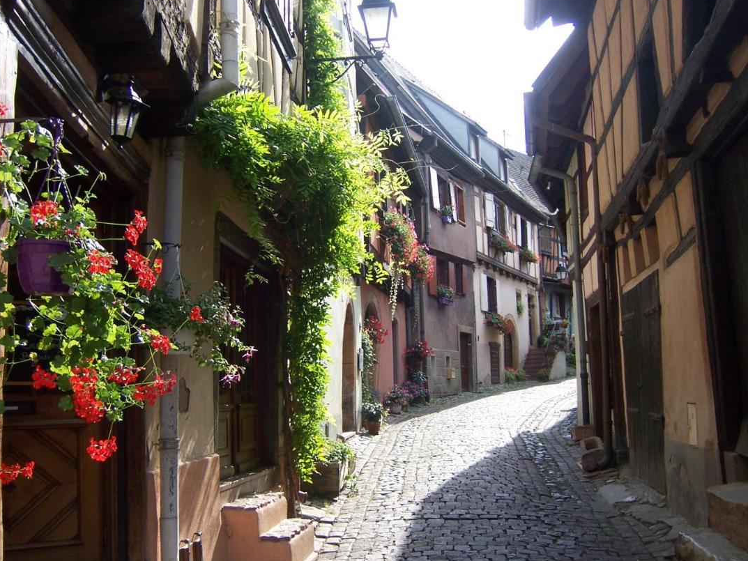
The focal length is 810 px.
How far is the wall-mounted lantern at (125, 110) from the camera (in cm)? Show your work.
Endpoints: (107, 74), (130, 141)
True span ≈ 33.2 cm
Span in the image = √((130 − 107)² + (141 − 74)²) = 71 px
Distance from the camera = focal length × true span / span in the image = 810 × 33.2 / 71 = 378.8 cm
